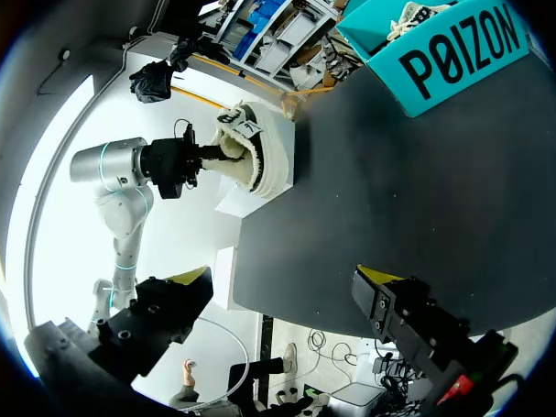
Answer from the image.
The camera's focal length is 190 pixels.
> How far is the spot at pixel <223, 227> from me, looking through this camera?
171.8 cm
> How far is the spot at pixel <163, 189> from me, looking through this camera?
27.9 cm
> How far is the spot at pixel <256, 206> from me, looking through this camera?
73.8 cm
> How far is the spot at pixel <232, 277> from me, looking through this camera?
119.7 cm
